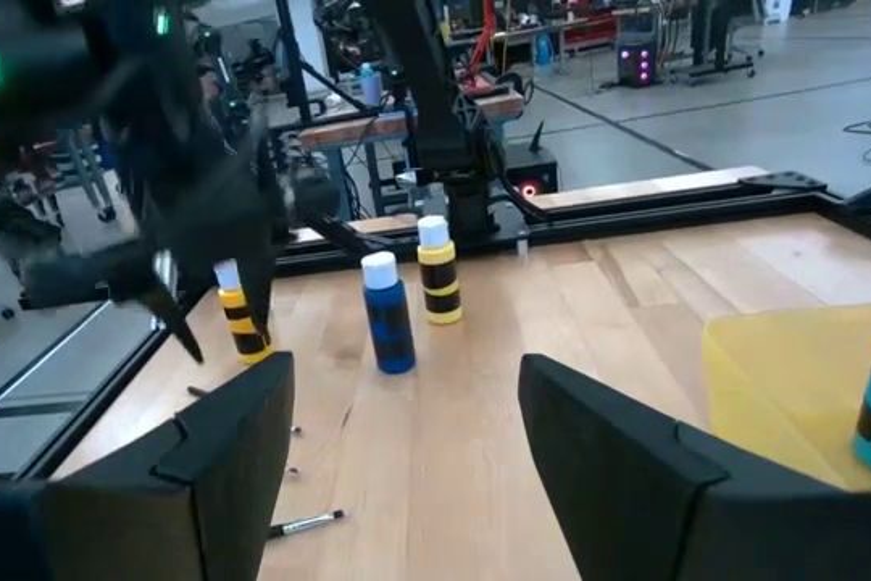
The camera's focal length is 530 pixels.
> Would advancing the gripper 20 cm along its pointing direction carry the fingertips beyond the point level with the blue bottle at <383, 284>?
no
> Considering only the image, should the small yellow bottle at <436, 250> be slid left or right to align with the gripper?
left
